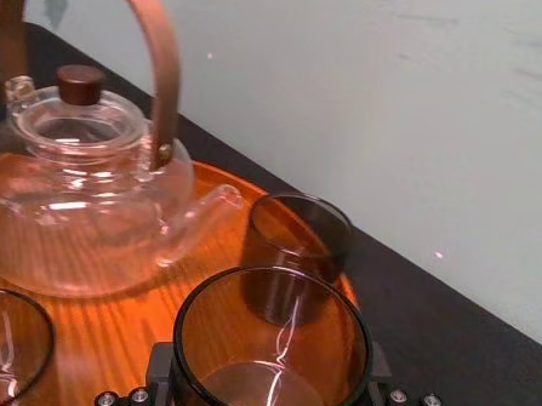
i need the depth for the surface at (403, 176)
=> About 0.390 m from the camera.
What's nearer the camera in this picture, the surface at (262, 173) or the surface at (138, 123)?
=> The surface at (138, 123) is closest.
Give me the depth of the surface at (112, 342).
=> It's about 0.263 m away.
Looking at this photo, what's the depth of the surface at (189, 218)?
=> Close to 0.274 m.
